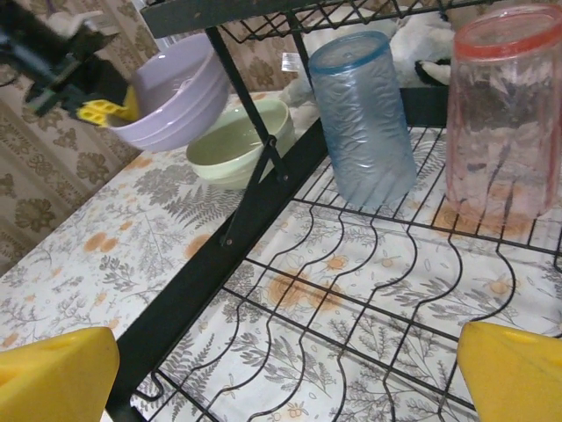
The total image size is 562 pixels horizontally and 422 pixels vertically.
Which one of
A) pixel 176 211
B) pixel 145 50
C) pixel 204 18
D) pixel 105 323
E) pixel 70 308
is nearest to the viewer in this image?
pixel 204 18

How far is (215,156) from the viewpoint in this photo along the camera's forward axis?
1.678ft

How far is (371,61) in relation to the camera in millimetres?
257

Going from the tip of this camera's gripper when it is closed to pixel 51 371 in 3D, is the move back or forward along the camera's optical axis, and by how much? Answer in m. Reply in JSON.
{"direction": "back", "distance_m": 0.024}

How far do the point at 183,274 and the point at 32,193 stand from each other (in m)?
0.532

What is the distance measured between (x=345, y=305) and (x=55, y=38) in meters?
0.378

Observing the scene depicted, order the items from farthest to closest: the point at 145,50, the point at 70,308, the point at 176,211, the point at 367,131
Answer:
the point at 145,50, the point at 176,211, the point at 70,308, the point at 367,131

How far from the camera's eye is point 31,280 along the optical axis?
523 mm

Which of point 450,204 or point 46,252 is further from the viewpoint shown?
point 46,252

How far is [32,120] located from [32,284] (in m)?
0.313

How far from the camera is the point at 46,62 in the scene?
33.0cm

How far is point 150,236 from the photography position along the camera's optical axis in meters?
0.489

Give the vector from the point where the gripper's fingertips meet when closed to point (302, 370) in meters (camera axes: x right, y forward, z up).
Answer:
(0.014, 0.180, -0.092)

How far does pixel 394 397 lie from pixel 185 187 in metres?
0.425

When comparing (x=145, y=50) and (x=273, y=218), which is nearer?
(x=273, y=218)

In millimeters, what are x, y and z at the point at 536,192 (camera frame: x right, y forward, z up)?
(192, 256, 14)

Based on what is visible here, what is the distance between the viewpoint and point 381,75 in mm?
266

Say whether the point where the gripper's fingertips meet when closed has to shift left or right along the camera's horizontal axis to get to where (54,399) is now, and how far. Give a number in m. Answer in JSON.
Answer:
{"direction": "left", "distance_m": 0.049}

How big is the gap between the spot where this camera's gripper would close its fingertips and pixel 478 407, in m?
0.052

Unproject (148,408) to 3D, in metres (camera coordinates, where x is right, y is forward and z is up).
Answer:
(-0.119, 0.299, -0.174)

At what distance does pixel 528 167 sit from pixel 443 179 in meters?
0.120

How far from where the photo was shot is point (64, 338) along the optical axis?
0.082 metres

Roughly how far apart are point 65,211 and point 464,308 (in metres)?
0.732

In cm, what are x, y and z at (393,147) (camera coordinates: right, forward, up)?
(9.7, 30.2, 5.6)

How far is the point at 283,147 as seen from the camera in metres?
0.431

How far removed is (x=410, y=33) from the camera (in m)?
0.429

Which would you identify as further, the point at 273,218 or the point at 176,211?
the point at 176,211
